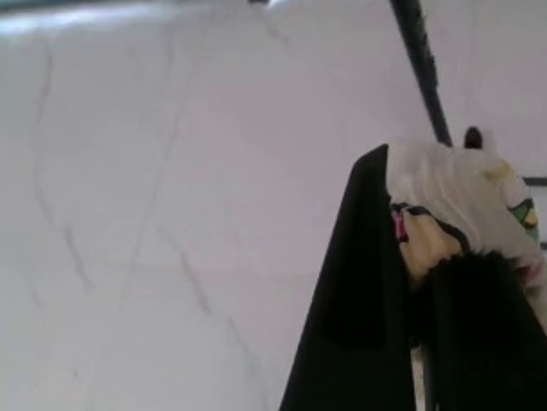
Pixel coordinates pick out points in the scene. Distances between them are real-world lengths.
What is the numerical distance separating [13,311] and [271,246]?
700 mm

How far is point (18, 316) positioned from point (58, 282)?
0.412 feet

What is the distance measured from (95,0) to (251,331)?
1274 mm

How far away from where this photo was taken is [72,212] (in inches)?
65.25

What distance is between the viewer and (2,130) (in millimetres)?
1905

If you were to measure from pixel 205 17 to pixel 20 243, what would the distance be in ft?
2.730

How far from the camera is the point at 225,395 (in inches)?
50.27

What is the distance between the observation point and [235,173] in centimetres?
151.6

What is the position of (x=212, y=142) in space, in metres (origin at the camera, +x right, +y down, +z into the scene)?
(-0.157, -0.168, 1.588)

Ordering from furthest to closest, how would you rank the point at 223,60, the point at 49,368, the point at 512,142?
the point at 223,60 > the point at 49,368 > the point at 512,142

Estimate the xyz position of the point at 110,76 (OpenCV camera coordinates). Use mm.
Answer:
(-489, -395, 1836)

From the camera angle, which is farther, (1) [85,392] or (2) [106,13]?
(2) [106,13]

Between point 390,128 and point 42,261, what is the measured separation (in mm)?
971

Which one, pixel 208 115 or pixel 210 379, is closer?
pixel 210 379

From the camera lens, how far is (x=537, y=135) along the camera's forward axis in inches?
49.31

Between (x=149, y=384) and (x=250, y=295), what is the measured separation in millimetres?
292

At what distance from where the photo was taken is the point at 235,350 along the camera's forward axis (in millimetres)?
1311

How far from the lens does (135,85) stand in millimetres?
1784

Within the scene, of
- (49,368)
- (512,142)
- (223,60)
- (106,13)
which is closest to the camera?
(512,142)

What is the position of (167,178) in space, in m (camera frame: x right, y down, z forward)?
(-0.272, -0.072, 1.590)

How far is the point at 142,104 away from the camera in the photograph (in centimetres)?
173.8

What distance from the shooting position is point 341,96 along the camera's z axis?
4.904ft
